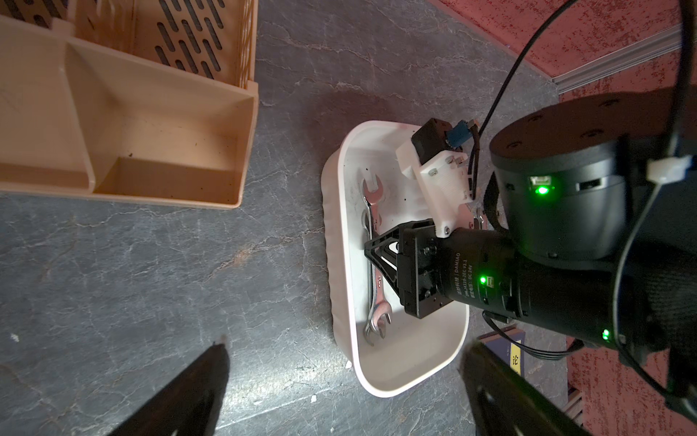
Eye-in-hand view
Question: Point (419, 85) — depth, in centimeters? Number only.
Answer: 35.9

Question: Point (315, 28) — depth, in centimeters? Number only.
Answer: 27.8

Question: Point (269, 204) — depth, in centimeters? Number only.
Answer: 24.6

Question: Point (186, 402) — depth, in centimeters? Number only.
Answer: 7.1

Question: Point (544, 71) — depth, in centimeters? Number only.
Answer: 61.3

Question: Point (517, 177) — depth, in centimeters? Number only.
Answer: 11.6

